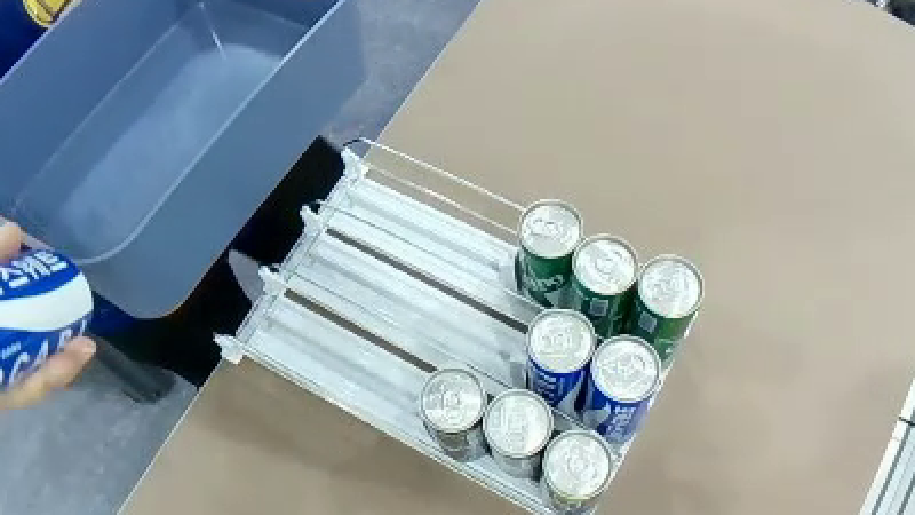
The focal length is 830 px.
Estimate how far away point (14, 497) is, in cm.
173.5
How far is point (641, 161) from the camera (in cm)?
78.5
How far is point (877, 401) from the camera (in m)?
0.676
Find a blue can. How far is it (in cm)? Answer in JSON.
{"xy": [621, 390], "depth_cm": 58.0}
